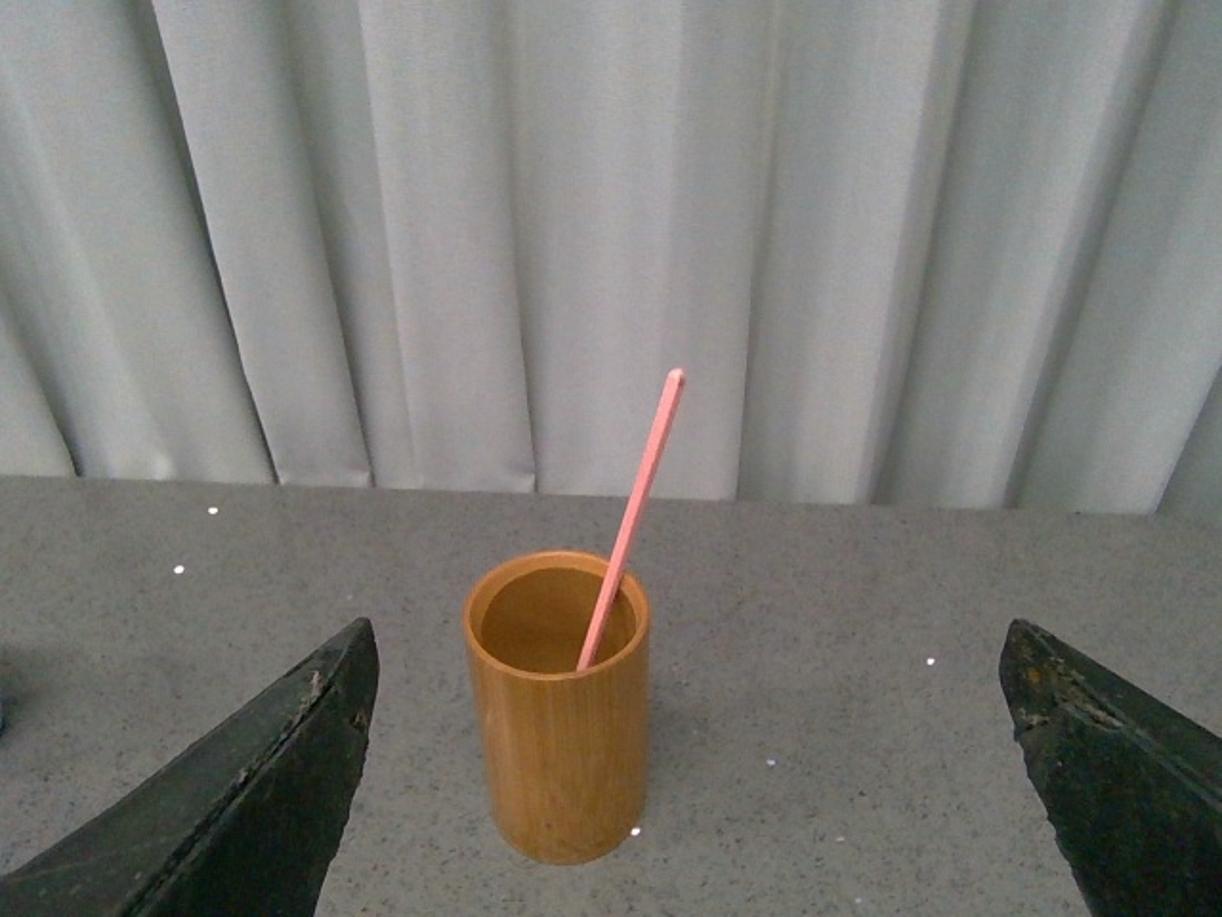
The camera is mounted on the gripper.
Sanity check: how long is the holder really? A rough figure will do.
Estimated 6in.
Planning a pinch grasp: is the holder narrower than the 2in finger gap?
Nope
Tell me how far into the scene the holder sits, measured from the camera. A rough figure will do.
Looks like 12in.
